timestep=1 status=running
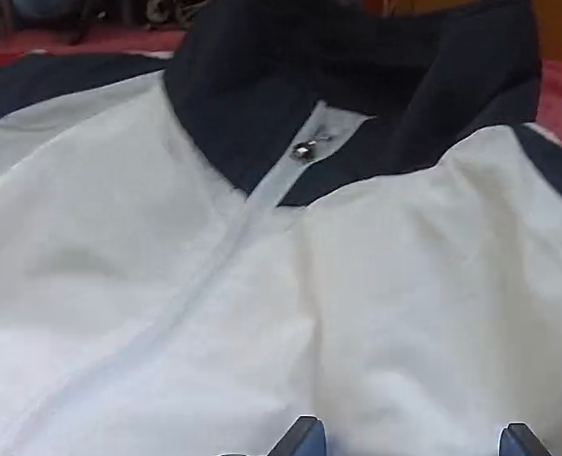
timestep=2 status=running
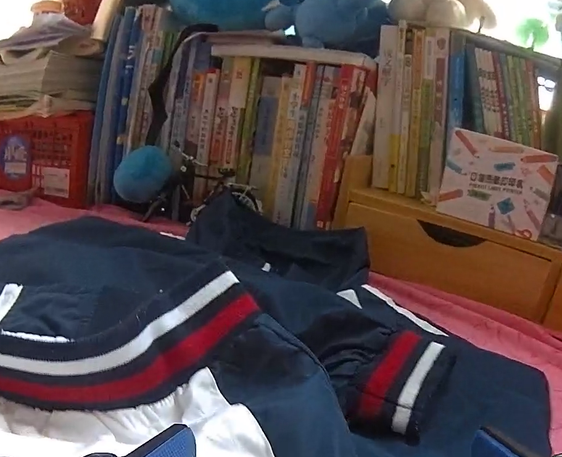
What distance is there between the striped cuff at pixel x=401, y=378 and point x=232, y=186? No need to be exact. ~0.37 m.
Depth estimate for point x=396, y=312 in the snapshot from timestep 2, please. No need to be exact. ~0.36 m.
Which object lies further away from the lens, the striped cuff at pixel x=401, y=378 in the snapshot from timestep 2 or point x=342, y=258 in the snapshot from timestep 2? Point x=342, y=258 in the snapshot from timestep 2.
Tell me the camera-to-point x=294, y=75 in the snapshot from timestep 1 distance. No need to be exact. ~0.31 m.
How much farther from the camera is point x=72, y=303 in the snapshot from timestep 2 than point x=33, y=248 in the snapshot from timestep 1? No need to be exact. 0.08 m.
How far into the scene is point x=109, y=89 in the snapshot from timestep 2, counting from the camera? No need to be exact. ~0.59 m.
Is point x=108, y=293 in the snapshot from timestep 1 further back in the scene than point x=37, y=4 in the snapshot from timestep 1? No.
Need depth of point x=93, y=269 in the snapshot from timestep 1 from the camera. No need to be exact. ~0.20 m.
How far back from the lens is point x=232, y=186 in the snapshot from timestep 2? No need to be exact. ~0.58 m.
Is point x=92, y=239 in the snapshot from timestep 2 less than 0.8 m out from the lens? Yes.
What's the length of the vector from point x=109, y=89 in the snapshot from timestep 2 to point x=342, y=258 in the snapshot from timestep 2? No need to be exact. ~0.40 m.
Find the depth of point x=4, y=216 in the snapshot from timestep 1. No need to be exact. ~0.22 m.
